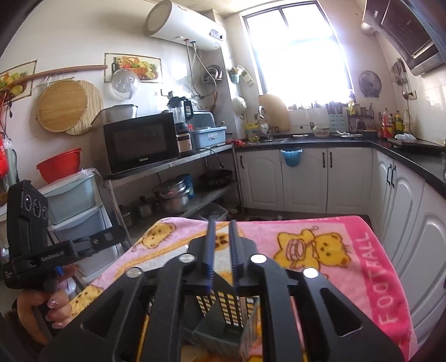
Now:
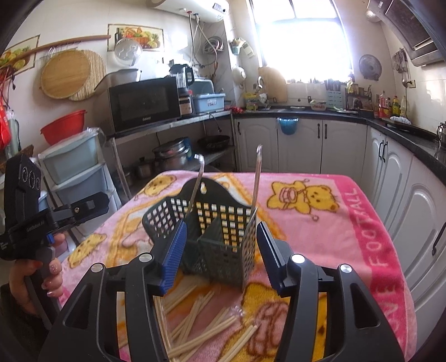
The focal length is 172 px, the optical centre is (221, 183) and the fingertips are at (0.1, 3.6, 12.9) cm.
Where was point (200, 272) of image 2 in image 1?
[198, 345]
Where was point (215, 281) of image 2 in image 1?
[214, 354]
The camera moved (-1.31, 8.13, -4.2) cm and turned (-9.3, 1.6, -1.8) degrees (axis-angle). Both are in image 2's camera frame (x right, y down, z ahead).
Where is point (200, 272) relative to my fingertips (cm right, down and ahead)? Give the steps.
Same point in image 1: (198, 345)
Lens distortion: too large to triangulate
Estimated depth ≈ 26.5 cm
Right of the camera ≈ -3.6 cm
Down from the camera ≈ 15.3 cm
From the fingertips = (right, down, depth) − fingertips = (-3.6, 15.3, 26.5) − (0.1, 3.6, 12.9) = (-3.7, 11.7, 13.6) cm
Between the fingers? no
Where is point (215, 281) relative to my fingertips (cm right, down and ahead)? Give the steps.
Same point in image 1: (214, 354)
Lens distortion: too large to triangulate
Estimated depth ≈ 25.9 cm
Right of the camera ≈ -1.0 cm
Down from the camera ≈ 16.8 cm
From the fingertips = (right, down, depth) − fingertips = (-1.0, 16.8, 25.9) − (0.1, 3.6, 12.9) = (-1.1, 13.2, 13.0) cm
Between the fingers? no
